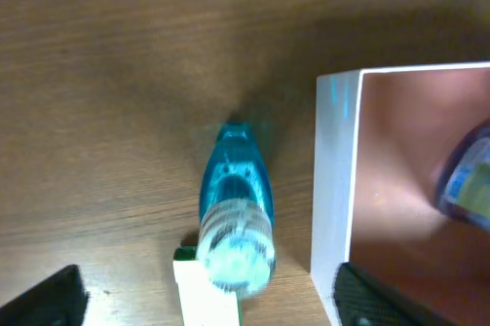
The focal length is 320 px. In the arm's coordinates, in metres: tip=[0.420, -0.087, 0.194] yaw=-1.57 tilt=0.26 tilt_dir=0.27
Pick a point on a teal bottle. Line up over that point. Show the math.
Teal bottle: at (237, 215)
Spot straight below the gripper: (218, 238)
Error right in the image ≈ 0.007 m
Error up in the image ≈ 0.007 m
Image right, in the arm's axes = (cos(yaw), sin(yaw)) = (cos(-1.57), sin(-1.57)) = (0.001, -1.000)
Image up, in the arm's axes = (-sin(yaw), cos(yaw)) = (1.000, 0.001)
Move = error right × image right + error up × image up = 0.007 × (0.001, -1.000) + 0.007 × (1.000, 0.001) = (0.007, -0.007) m
Goal = tip + move = (0.420, -0.087) + (0.007, -0.007) = (0.427, -0.094) m
Length of the move = √(0.007² + (-0.007)²) = 0.010 m
Lined up before the move (within 0.02 m)? 0.010 < 0.02, so yes
